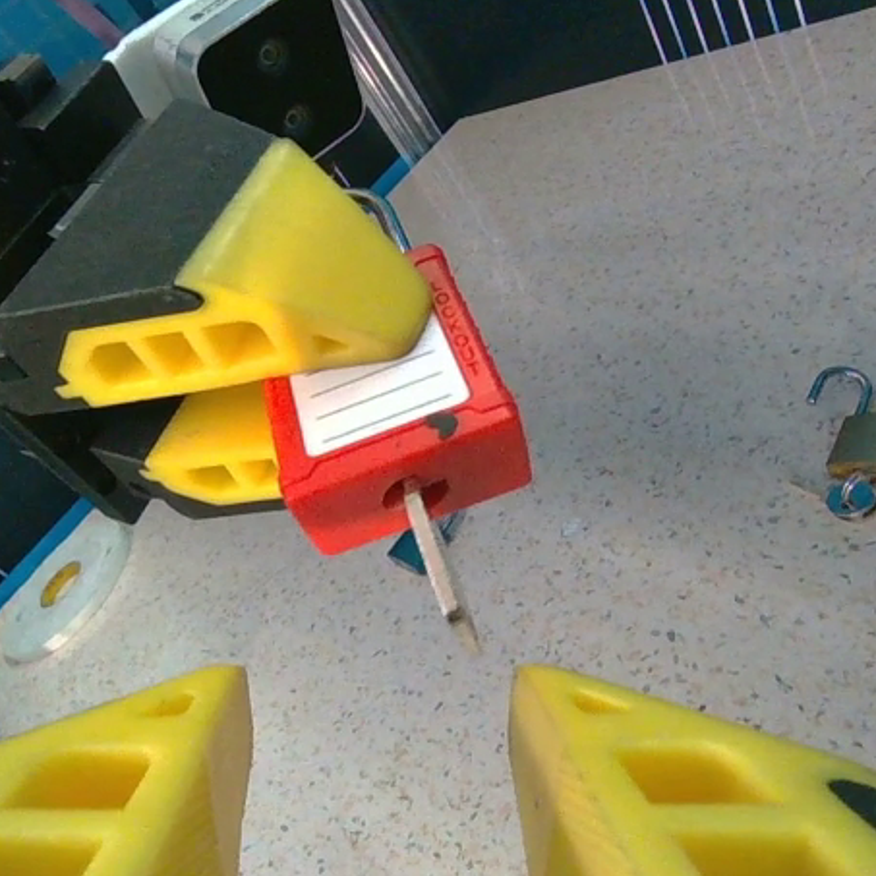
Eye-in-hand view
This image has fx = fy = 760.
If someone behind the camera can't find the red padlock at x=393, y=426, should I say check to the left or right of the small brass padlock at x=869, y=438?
left
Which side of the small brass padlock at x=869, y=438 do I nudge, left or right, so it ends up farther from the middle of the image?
left
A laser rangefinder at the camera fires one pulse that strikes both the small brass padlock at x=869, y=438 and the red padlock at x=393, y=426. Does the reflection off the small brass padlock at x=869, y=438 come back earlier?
no
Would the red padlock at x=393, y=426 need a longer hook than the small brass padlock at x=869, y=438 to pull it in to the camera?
no
